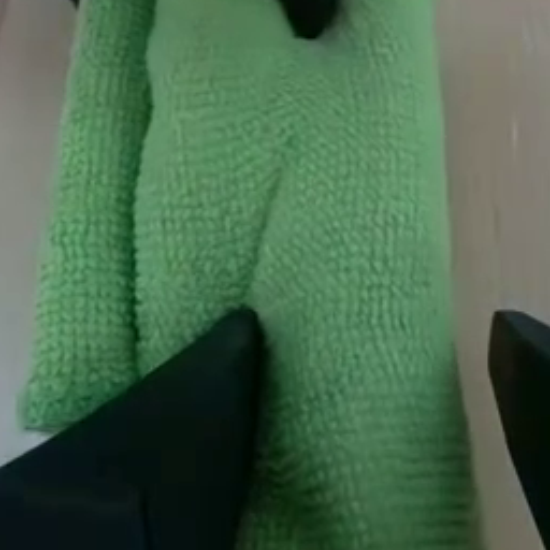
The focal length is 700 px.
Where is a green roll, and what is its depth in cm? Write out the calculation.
Pixel: (288, 239)
Edges: (44, 245), (446, 203)
Span in pixels = sqrt((446 - 44)^2 + (245 - 203)^2) = 404 px
Physical span ≈ 6.1 cm
Distance from the camera = focal length * physical span / span in pixels = 700 * 6.1 / 404 = 10.6 cm
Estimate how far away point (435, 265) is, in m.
0.102
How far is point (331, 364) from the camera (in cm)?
9.5
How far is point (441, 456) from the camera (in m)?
0.094
